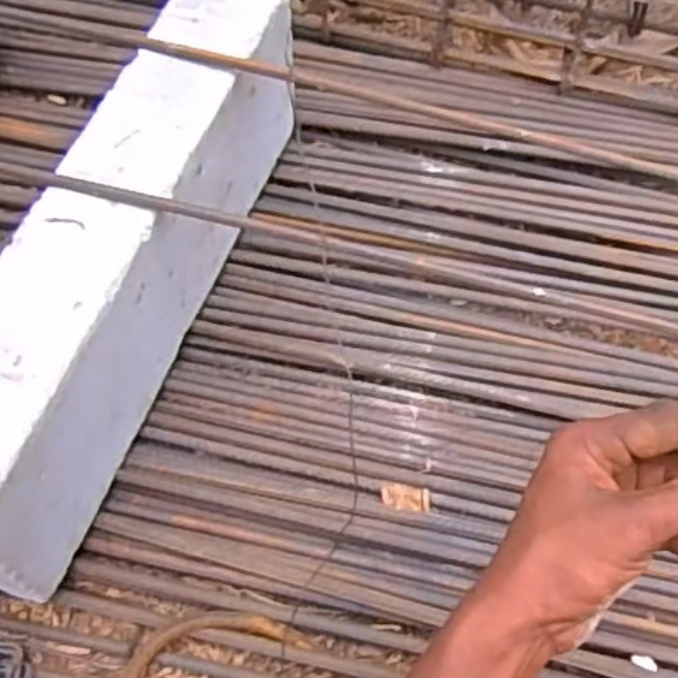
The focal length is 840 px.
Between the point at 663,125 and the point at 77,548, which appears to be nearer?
the point at 77,548

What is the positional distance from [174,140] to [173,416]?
0.267 metres

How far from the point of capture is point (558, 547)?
35.5 cm

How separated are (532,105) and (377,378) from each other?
0.425 m

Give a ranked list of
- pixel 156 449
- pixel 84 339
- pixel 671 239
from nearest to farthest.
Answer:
pixel 84 339 < pixel 156 449 < pixel 671 239

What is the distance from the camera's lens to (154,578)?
798 millimetres

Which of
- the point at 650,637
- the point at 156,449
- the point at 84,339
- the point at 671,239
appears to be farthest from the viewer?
the point at 671,239

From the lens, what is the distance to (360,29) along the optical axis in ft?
3.778

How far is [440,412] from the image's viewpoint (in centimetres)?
86.8

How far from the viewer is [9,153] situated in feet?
3.459

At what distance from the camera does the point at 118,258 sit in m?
0.697

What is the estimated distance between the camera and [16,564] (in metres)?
0.662

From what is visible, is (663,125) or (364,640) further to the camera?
(663,125)

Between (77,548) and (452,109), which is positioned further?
(452,109)

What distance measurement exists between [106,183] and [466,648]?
1.694 ft

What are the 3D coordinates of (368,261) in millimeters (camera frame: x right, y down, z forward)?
(35, -86, 952)

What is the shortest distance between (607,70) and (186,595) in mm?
856

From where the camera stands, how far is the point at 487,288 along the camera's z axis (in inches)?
37.27

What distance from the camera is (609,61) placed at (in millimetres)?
1129

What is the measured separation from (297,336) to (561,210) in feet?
1.163

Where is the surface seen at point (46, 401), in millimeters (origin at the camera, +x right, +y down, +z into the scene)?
(-215, 47, 635)

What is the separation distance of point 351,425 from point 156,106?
351 mm

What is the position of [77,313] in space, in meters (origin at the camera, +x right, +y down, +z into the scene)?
(-0.201, -0.019, 0.669)
